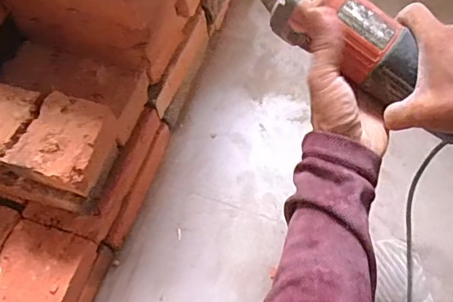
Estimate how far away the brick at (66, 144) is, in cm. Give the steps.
Edge pixels: (94, 102), (39, 182)
True span ≈ 11.4 cm
Span in pixels = √((94 − 39)² + (182 − 102)²) = 97 px
Focal length ≈ 460 px
Distance from the camera = focal length × true span / span in pixels = 460 × 11.4 / 97 = 54.1 cm
